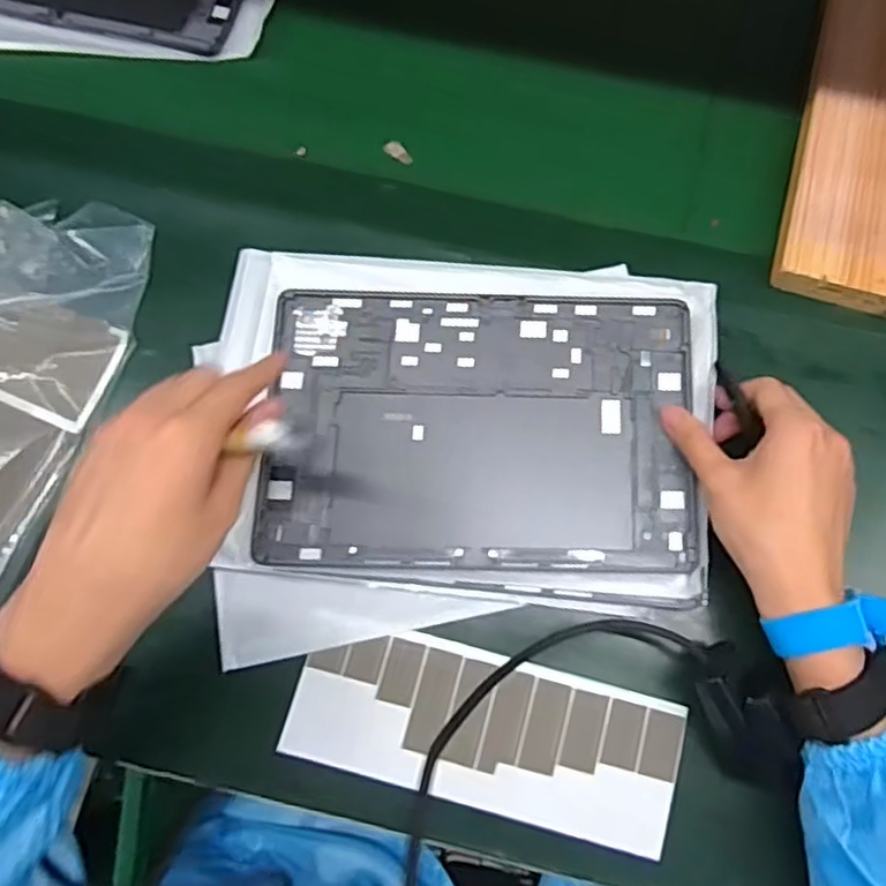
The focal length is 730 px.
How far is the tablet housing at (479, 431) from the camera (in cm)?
44.3
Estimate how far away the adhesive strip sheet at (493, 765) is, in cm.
41.5
